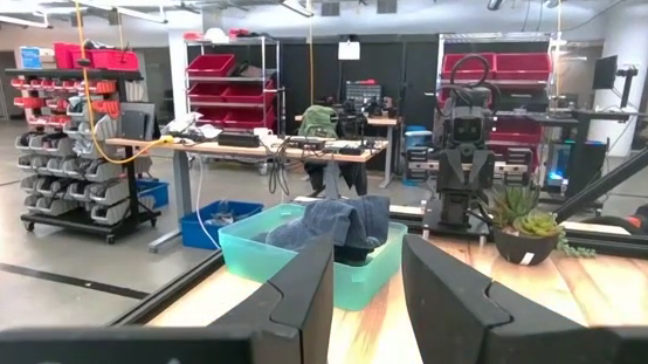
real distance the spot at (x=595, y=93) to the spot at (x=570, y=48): 0.82m
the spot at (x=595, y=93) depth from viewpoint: 3.55m
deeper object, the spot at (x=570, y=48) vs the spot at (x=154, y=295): The spot at (x=570, y=48)
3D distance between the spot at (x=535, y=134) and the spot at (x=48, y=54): 4.11m
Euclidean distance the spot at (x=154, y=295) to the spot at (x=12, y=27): 6.99m
